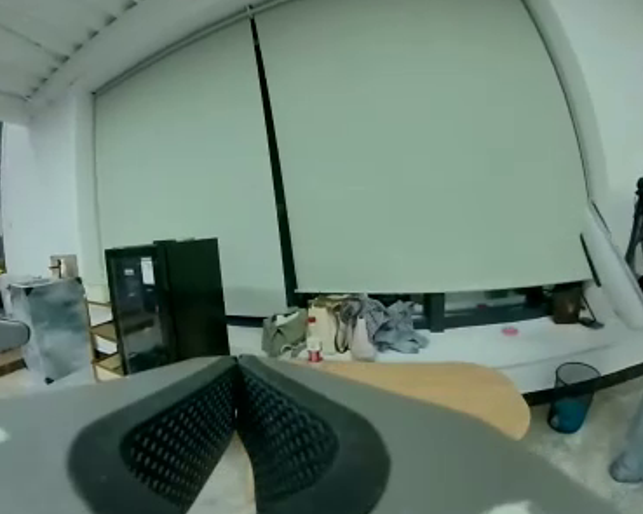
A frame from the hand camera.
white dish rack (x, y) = Not in frame
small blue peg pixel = No small blue peg in this image
